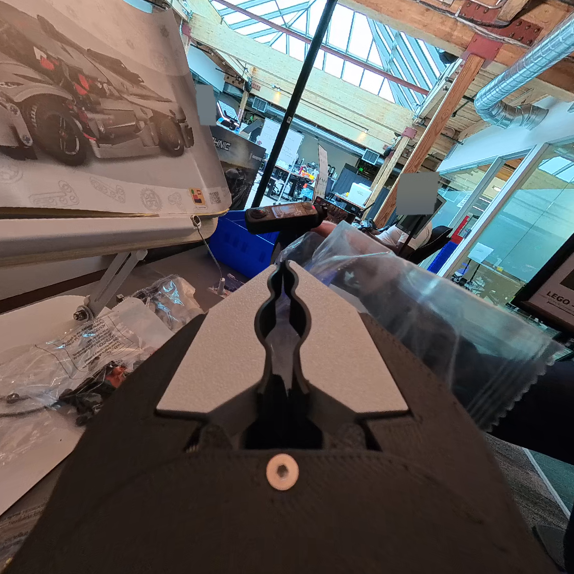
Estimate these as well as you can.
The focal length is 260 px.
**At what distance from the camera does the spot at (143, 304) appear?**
Around 33.6 centimeters.

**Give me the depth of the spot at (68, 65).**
Around 17.1 centimeters.

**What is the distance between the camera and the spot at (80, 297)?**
Around 33.7 centimeters.

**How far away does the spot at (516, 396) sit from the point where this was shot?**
Around 14.4 centimeters.

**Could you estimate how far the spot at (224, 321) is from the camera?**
Around 9.1 centimeters.

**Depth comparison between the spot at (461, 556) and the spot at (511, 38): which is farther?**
The spot at (511, 38).

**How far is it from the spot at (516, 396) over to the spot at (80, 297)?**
Around 44.2 centimeters.

